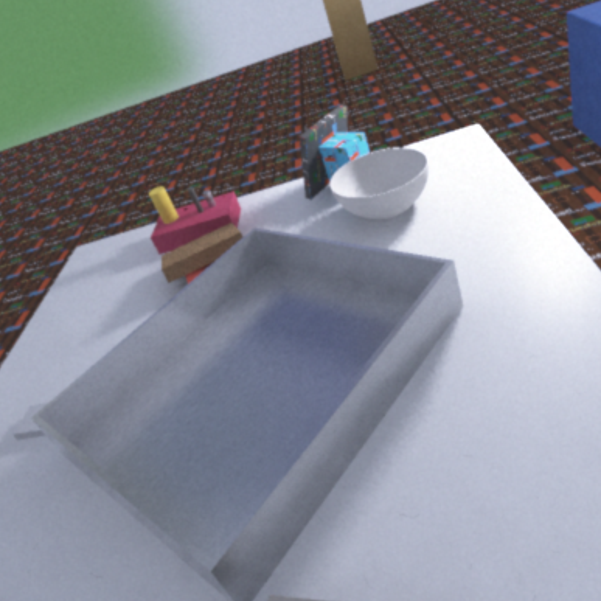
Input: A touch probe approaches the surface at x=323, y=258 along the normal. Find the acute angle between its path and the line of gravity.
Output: 90 degrees
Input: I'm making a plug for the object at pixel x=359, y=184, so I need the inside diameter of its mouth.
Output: 15.3 centimeters
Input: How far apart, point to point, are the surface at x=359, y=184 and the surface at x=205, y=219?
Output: 28.0 centimeters
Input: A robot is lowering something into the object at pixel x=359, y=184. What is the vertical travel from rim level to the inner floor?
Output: 6.0 centimeters
